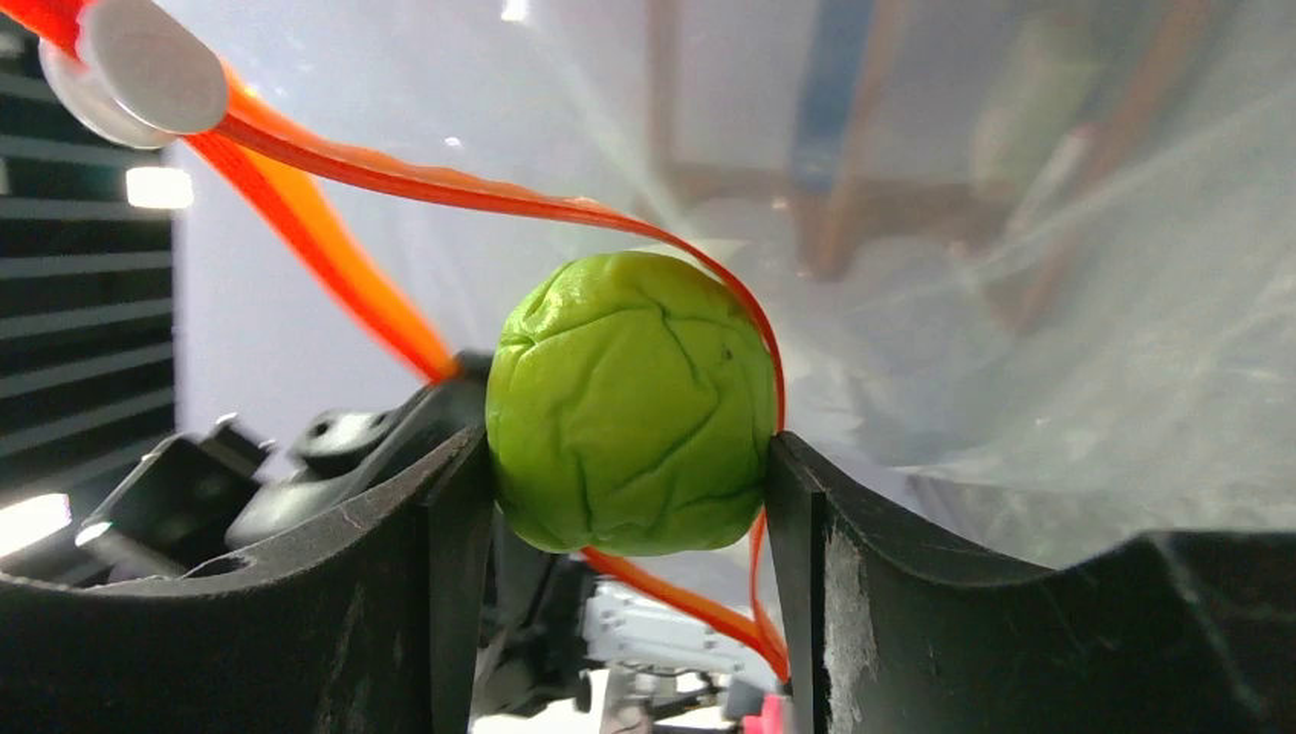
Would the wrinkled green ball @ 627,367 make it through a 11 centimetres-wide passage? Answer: Yes.
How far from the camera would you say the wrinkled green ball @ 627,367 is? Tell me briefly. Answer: Approximately 12.4 centimetres.
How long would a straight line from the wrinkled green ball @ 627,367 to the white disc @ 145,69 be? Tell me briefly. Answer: roughly 9.6 centimetres
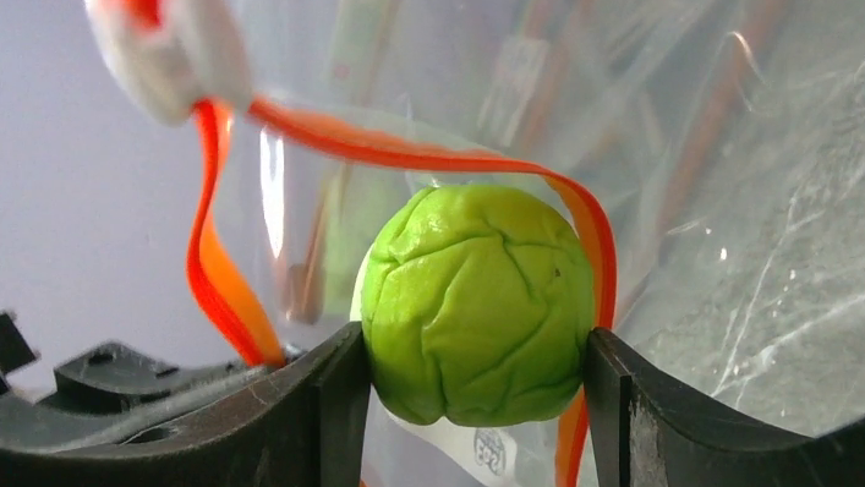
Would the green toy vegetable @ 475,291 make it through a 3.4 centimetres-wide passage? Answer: No.
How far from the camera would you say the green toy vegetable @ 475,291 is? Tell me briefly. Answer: Approximately 12.2 centimetres.
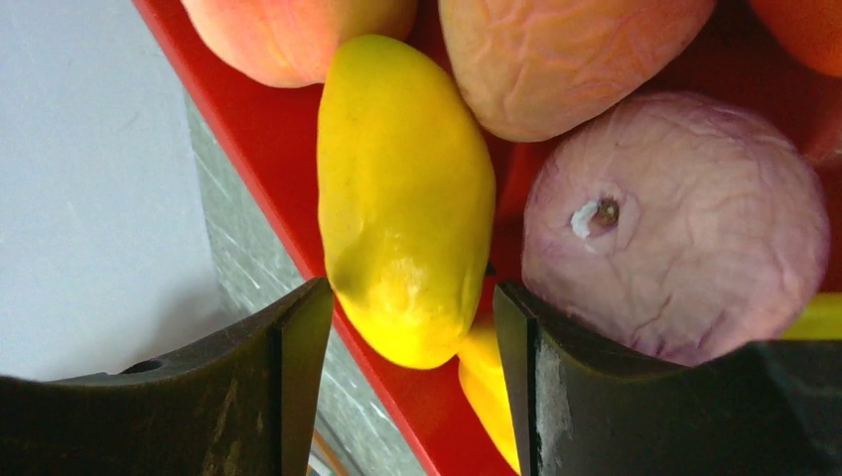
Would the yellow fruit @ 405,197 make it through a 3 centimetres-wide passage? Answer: No.
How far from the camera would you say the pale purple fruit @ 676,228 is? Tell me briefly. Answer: Approximately 9.2 centimetres.
